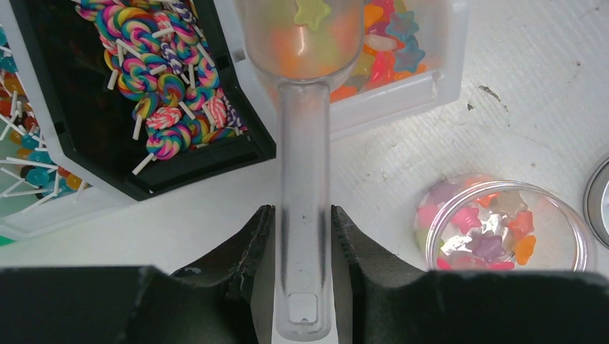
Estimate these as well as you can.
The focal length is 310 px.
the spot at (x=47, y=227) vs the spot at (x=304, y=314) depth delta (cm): 14.2
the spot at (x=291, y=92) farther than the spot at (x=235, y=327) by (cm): 7.6
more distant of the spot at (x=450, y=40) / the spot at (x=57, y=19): spot at (x=57, y=19)
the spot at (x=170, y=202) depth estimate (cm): 26.8
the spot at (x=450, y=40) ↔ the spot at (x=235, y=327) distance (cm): 16.6
